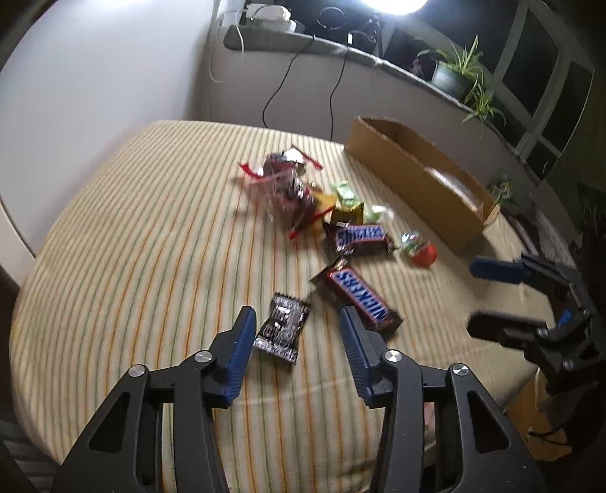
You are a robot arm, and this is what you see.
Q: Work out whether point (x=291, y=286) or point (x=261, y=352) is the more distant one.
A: point (x=291, y=286)
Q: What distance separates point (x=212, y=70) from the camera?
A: ~46.2 cm
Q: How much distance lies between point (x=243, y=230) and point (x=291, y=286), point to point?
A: ~6.6 cm
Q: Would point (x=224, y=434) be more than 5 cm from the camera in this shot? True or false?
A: true
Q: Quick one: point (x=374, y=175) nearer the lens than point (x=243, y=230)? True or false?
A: false
